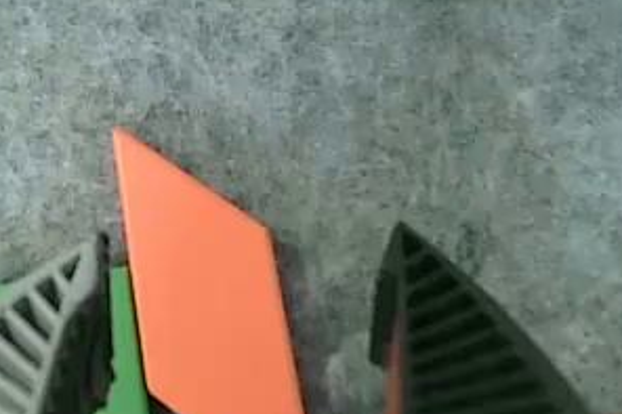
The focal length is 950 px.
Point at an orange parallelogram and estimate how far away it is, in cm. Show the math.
Pixel: (211, 316)
Endpoints: (139, 336), (283, 309)
Span in the image = √((283 - 139)² + (336 - 309)²) = 147 px
Real span ≈ 2.5 cm
Depth = focal length × real span / span in the image = 950 × 2.5 / 147 = 16.2 cm
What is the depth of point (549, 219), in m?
0.179
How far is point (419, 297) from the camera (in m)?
0.118
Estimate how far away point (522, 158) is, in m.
0.182
